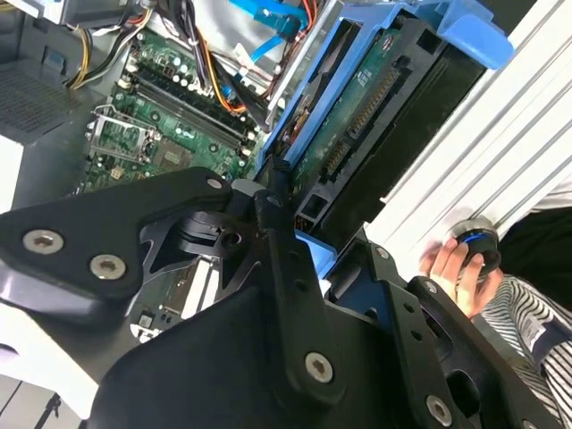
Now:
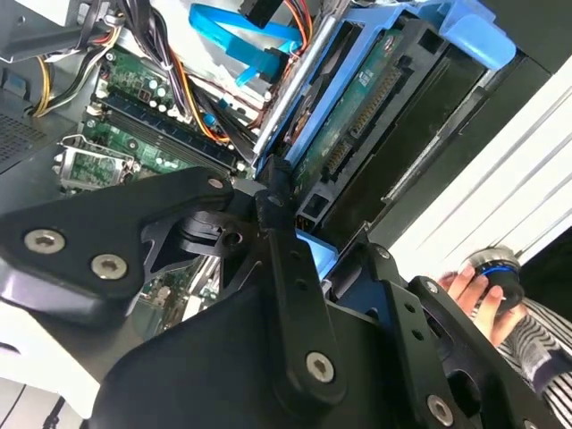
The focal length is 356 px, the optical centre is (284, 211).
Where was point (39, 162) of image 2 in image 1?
[73, 129]
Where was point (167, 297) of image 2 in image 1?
hidden
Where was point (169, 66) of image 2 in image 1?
[195, 42]
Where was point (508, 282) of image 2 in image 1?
[487, 248]
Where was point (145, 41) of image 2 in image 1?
[176, 20]
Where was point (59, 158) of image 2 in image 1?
[91, 126]
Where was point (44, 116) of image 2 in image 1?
[79, 89]
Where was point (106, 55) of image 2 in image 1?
[137, 35]
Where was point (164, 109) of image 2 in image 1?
[186, 83]
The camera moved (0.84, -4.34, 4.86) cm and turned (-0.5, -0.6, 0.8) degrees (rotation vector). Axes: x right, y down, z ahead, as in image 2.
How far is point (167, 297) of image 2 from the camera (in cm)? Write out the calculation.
Match in image 1: hidden, so can't triangulate
Depth by eye ~ 44.7 cm
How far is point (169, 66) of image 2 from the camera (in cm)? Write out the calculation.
Match in image 1: (195, 42)
Lens distortion: small
Without the rotation = (195, 42) rotated by (0.5, 0.6, -0.8) degrees = (196, 40)
Disparity in x = 196 - 169 = 27 px
Pixels from centre = 196 - 284 = -88 px
Depth = (focal length * move right - pixels from centre * move ahead) / disparity = (356 * 0.84 - (-88) * 4.86) / 27 = (299.04 - (-427.68)) / 27 = 726.72 / 27 = 26.9 cm
